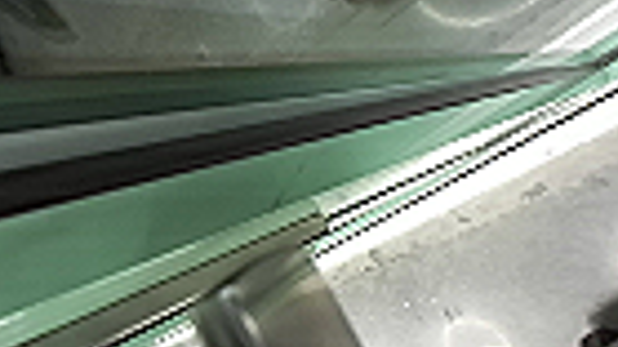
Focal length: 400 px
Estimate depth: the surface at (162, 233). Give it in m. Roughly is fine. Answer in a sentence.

From where the picture was taken, the surface at (162, 233) is about 0.11 metres away.

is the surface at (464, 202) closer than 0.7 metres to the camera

no

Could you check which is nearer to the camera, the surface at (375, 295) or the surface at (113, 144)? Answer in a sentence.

Of the two, the surface at (375, 295) and the surface at (113, 144), the one nearest the camera is the surface at (113, 144).

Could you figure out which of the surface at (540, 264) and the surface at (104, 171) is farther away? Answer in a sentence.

Given the surface at (540, 264) and the surface at (104, 171), the farther one from the lens is the surface at (540, 264).

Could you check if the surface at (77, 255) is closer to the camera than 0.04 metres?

no

